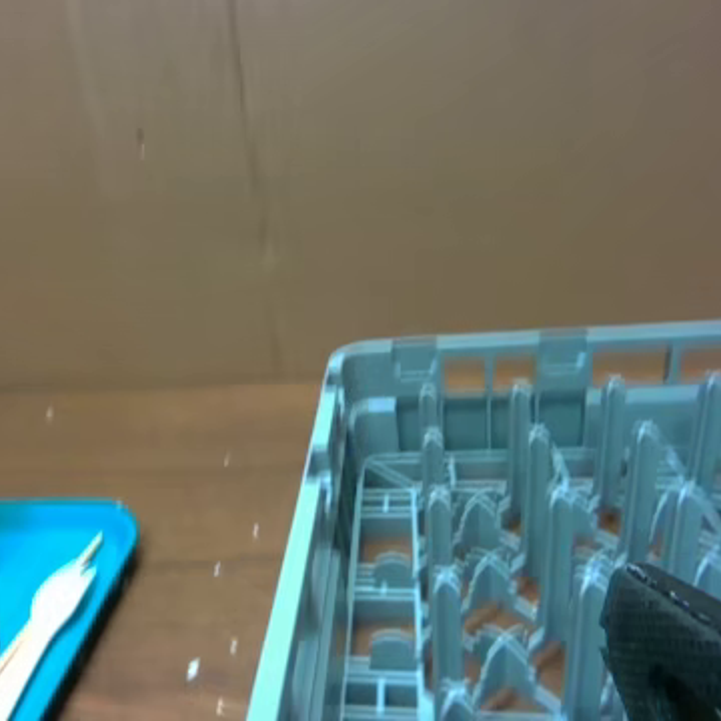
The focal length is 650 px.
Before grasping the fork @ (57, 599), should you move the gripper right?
No

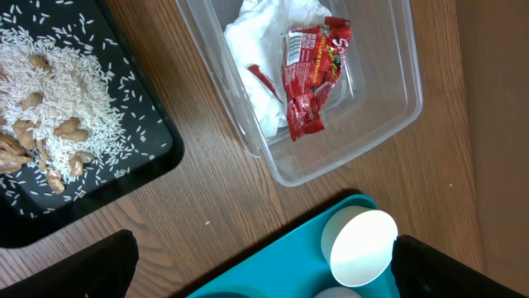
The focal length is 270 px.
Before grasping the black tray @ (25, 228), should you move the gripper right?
No

